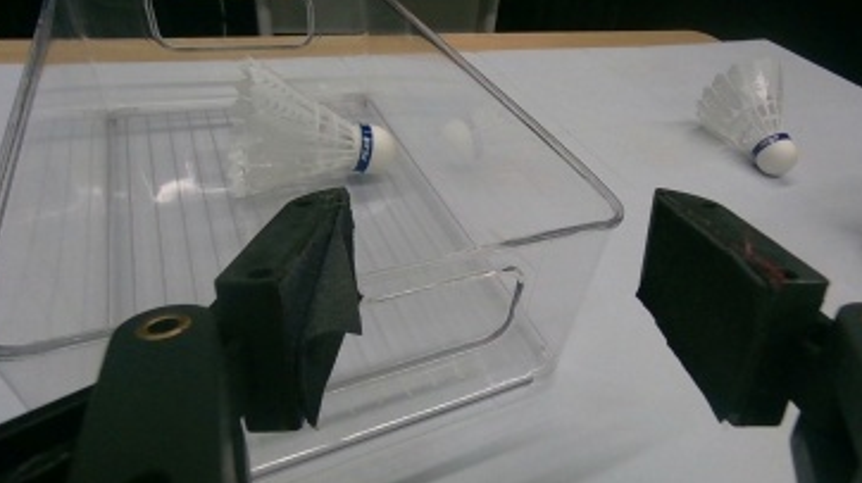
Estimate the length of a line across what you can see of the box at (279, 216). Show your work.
Physical size ≈ 17.0 cm
Endpoints: (5, 137), (577, 302)
Size in the image = sqrt((577 - 5)^2 + (302 - 137)^2) = 595 px
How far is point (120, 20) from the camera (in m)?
0.275
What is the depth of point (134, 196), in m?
0.248
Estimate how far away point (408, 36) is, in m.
0.273
